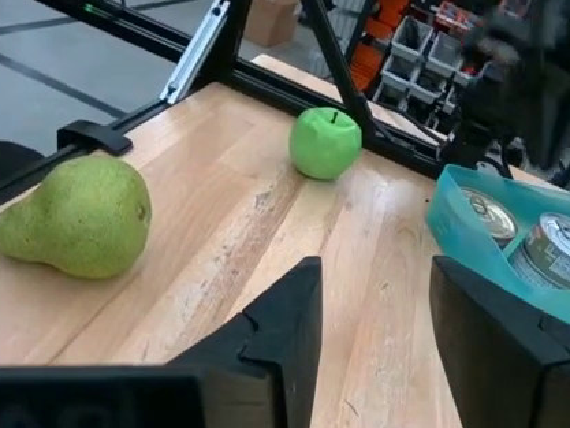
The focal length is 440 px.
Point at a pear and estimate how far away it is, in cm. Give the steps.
Position in the image: (77, 218)
Opposite edges: (58, 269), (92, 154)
Apparent size = √((92 - 58)² + (269 - 154)²) = 120 px
True size ≈ 7.6 cm
Depth = focal length · true size / apparent size = 440 · 7.6 / 120 = 27.9 cm
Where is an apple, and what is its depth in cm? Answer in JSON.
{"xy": [326, 142], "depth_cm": 46.9}
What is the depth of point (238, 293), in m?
0.34
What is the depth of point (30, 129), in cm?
168.0
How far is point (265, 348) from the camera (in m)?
0.06
